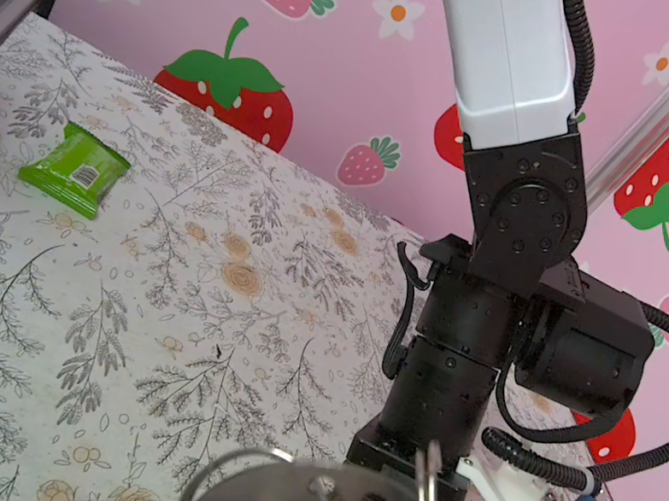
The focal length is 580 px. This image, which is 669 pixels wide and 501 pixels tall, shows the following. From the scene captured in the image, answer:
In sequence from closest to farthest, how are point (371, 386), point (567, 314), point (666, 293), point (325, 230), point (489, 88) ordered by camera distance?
1. point (489, 88)
2. point (567, 314)
3. point (371, 386)
4. point (325, 230)
5. point (666, 293)

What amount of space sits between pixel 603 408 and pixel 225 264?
33.1 cm

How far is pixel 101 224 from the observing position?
0.468 metres

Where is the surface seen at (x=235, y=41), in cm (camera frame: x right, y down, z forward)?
(-11.1, -23.3, 71.4)

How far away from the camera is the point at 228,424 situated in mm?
404

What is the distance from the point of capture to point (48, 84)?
0.555 metres

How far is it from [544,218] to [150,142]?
427 mm

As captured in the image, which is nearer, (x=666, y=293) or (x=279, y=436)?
(x=279, y=436)

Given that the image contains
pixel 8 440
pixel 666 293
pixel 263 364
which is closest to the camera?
pixel 8 440

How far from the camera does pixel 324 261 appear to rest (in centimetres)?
61.9

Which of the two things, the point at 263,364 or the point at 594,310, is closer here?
the point at 594,310

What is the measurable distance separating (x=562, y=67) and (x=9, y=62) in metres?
0.484

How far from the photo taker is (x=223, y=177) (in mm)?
614

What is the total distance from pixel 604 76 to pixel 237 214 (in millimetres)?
554

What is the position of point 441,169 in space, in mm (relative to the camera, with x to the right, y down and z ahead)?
(161, -111, 832)

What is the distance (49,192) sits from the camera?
1.505ft

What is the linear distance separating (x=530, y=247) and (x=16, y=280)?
0.314 metres

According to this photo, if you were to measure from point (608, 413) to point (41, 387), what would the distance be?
0.321 metres

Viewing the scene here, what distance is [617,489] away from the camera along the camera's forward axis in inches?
26.12

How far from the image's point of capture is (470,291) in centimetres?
31.1

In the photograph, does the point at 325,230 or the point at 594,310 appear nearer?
the point at 594,310

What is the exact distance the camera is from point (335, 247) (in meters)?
0.654

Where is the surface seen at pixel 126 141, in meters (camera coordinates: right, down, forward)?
(-0.183, -0.093, 0.563)
